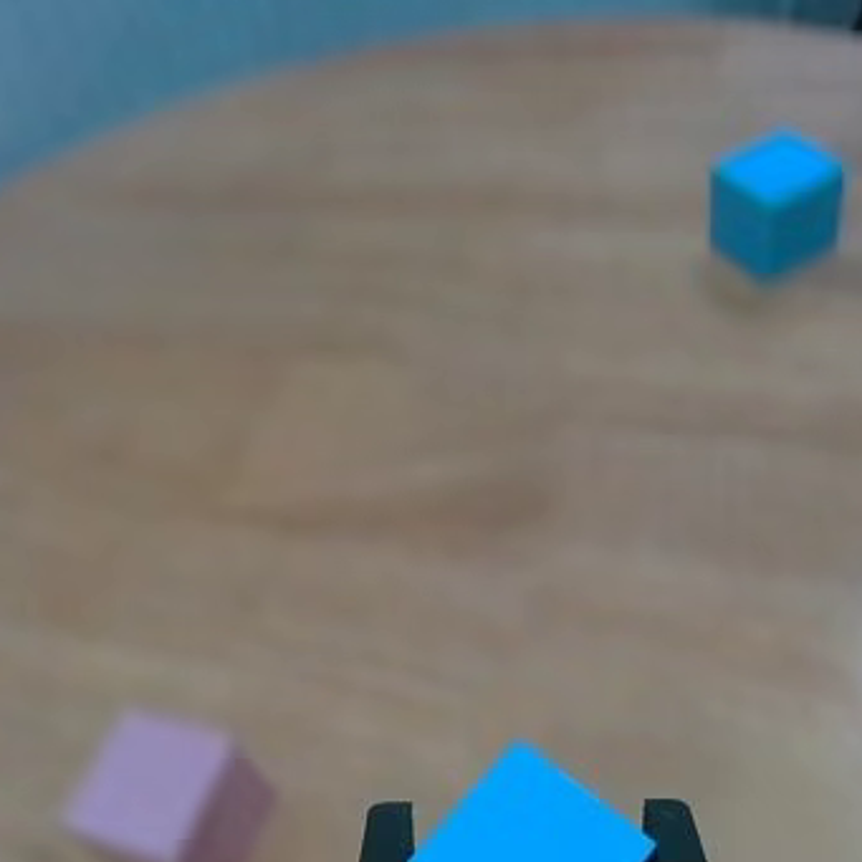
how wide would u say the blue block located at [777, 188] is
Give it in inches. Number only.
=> 1.6
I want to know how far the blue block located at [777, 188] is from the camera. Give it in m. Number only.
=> 0.303
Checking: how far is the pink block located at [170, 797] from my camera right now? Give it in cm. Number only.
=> 21.4
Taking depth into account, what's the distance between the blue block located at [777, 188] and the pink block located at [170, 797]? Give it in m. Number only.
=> 0.247
